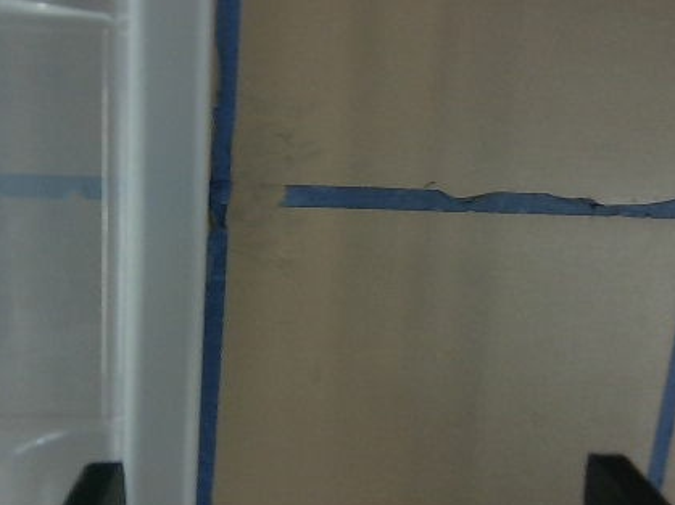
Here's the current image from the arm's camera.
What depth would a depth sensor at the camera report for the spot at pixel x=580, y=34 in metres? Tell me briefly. Its depth is about 0.333 metres.
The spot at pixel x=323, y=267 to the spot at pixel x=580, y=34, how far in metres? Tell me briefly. That's roughly 0.156 metres.
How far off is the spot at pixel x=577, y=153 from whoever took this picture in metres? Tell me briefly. Depth: 0.349 metres.
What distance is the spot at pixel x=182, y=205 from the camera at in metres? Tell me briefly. That's 0.321 metres.
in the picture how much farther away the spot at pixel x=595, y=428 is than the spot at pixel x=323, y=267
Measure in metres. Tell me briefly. It's 0.054 metres deeper.
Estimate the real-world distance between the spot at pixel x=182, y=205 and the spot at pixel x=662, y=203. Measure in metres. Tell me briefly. About 0.229 metres apart.
